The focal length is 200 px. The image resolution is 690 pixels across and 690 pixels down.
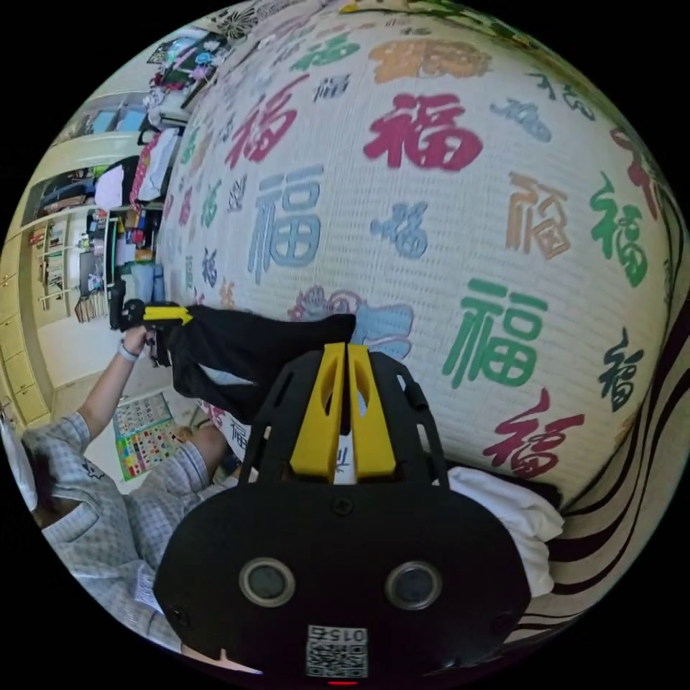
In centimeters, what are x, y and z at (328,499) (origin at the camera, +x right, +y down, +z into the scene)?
(-0.5, 3.9, 4.7)

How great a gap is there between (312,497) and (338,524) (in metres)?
0.010

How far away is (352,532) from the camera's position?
1.54 inches

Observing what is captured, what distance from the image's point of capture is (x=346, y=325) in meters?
0.225

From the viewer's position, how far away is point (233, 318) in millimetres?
315

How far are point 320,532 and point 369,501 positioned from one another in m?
0.016

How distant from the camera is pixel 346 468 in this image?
0.947 feet

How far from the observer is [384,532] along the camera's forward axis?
0.039 metres

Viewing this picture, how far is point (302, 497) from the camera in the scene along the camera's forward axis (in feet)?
0.153

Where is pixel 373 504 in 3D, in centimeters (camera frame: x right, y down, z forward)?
(0.8, 4.0, 4.6)

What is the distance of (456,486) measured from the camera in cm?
14.4

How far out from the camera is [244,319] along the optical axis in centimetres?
30.2

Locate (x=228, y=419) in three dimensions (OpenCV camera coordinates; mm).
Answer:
(-319, 181, 488)

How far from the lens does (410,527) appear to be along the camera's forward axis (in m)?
0.040
